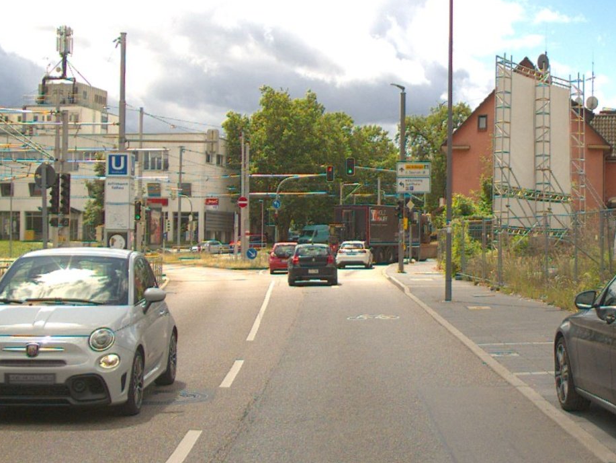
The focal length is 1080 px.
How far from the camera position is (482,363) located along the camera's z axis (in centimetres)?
1382

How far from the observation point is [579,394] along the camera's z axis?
9.58 meters

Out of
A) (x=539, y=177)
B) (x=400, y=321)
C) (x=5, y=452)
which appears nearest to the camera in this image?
(x=5, y=452)

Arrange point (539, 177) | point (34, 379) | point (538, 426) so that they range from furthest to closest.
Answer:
point (539, 177)
point (34, 379)
point (538, 426)

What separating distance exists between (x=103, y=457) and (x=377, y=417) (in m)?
2.75

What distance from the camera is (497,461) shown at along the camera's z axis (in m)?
7.70

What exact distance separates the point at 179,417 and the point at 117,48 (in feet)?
131

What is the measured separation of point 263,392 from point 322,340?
20.6ft

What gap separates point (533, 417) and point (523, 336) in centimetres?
823

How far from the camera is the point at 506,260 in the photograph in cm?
3533

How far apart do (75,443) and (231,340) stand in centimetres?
998

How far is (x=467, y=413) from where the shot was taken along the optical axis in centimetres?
1006

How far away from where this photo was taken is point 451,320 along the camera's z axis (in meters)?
21.2

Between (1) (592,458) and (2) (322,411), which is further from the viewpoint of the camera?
(2) (322,411)

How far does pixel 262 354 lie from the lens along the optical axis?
16300 millimetres

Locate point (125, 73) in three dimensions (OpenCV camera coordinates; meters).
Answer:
(-7.99, -6.59, 48.18)

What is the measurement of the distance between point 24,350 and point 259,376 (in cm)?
440

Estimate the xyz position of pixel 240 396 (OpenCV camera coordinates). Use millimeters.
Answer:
(-721, 1683, 11723)

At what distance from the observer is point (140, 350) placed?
33.5 ft

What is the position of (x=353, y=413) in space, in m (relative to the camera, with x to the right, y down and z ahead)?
(0.42, 1.61, 10.06)

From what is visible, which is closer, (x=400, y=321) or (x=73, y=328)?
(x=73, y=328)

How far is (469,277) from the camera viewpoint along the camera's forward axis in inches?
1503
